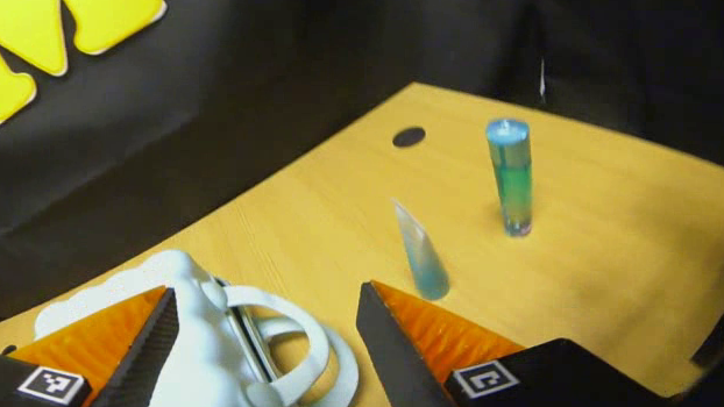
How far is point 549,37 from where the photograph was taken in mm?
684

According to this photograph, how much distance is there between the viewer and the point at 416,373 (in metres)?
0.096

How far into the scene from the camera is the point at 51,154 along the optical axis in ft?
1.338

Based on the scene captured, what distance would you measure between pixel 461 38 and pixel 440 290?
584mm

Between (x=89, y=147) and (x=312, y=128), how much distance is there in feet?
1.218

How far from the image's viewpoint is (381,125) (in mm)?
613

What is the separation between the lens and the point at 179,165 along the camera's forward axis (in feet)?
1.729

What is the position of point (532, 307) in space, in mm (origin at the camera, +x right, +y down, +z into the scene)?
(158, 111, 300)

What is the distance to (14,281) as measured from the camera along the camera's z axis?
45.8 cm

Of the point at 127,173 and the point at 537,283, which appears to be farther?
the point at 127,173

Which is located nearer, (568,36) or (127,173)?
(127,173)

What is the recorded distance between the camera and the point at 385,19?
586 millimetres

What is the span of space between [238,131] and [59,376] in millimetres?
537

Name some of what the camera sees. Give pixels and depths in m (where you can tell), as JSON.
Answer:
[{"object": "wooden table", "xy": [610, 259]}, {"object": "back cloth wall", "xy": [228, 61], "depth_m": 0.485}, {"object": "tall green bottle", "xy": [510, 176], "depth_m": 0.287}, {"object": "small clear tube", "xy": [421, 249]}, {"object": "white suitcase", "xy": [203, 400]}]

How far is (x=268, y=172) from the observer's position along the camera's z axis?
61.3cm

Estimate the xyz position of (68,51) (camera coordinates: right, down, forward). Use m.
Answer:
(-0.406, -0.229, 0.354)

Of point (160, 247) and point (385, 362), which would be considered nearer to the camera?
point (385, 362)

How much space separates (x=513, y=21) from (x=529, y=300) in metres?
0.669
